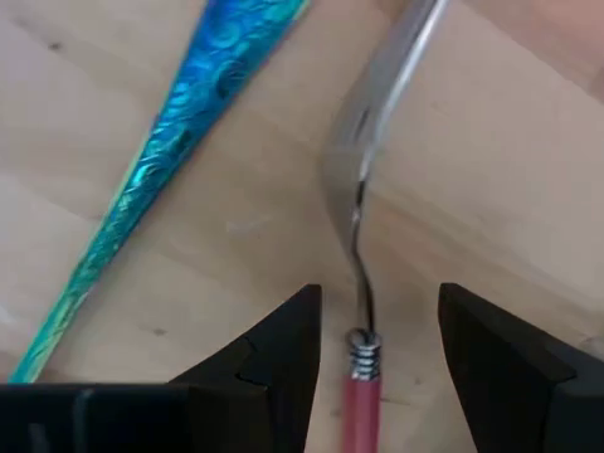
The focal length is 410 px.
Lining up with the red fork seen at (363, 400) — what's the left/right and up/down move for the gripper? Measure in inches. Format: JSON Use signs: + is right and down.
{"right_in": -0.2, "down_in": 1.1}

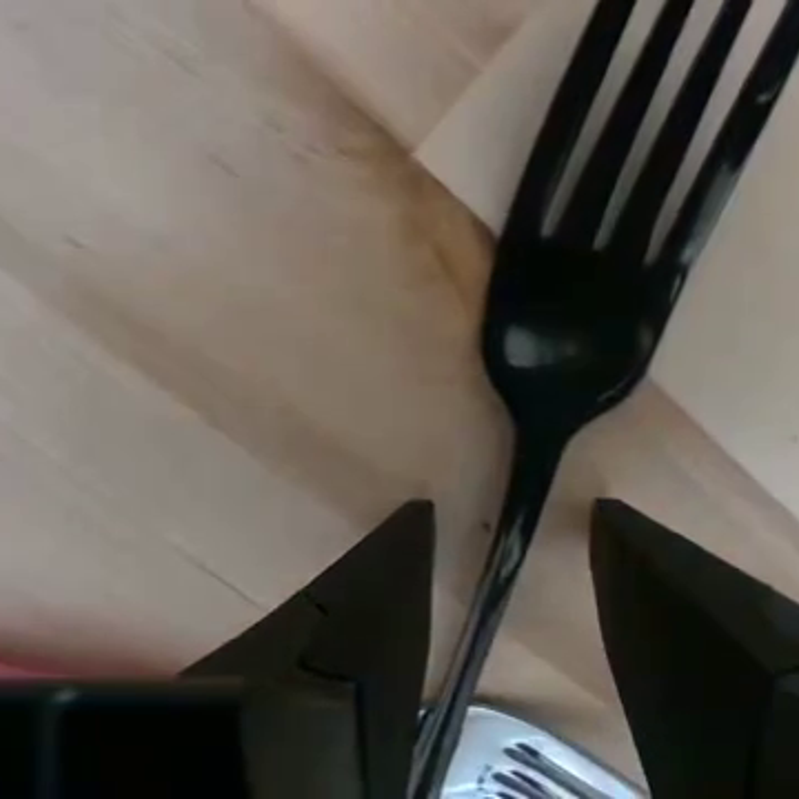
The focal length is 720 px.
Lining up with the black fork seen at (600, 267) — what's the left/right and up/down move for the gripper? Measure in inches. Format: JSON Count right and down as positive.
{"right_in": 0.3, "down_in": -1.6}

